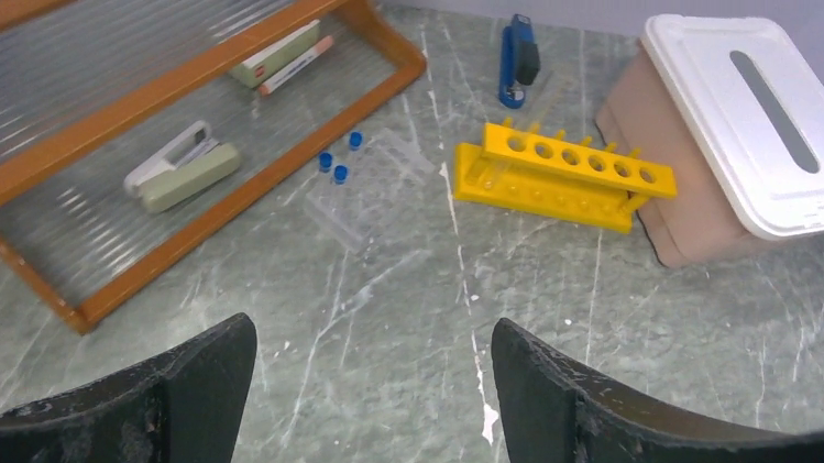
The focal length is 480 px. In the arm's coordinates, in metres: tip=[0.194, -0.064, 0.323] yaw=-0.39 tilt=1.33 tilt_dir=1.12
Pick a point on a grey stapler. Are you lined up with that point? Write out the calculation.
Grey stapler: pixel (182, 175)
Going straight down, the gripper lands at: (303, 429)
Gap right in the image ≈ -0.138 m
Gap up in the image ≈ 0.222 m
Image right, in the arm's axes = (cos(yaw), sin(yaw)) = (cos(-0.39), sin(-0.39)) = (0.925, -0.380)
Image up, in the arm's axes = (-sin(yaw), cos(yaw)) = (0.380, 0.925)
Move = gap right × image right + gap up × image up = -0.138 × (0.925, -0.380) + 0.222 × (0.380, 0.925) = (-0.043, 0.258) m
Target = tip + move = (0.194, -0.064) + (-0.043, 0.258) = (0.151, 0.194) m
Length of the move = √((-0.043)² + 0.258²) = 0.262 m
Lined up (within 0.02 m)? 0.262 ≥ 0.02, so no
